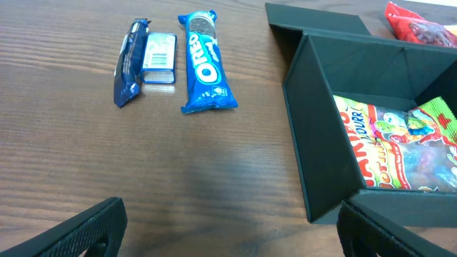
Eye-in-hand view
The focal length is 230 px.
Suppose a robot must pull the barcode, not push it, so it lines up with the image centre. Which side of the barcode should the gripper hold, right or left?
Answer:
right
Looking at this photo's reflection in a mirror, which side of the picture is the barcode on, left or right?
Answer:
right
